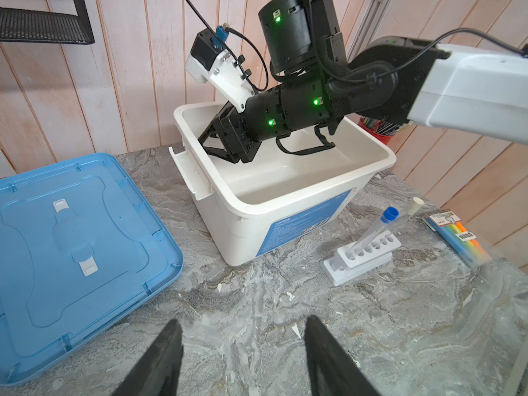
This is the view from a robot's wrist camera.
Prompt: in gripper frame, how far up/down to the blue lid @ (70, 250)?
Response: down 5.4 inches

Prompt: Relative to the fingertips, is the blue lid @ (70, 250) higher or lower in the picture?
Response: higher

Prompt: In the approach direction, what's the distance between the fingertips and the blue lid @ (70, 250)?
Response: 9.0 inches

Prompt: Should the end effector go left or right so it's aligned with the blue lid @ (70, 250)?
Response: left

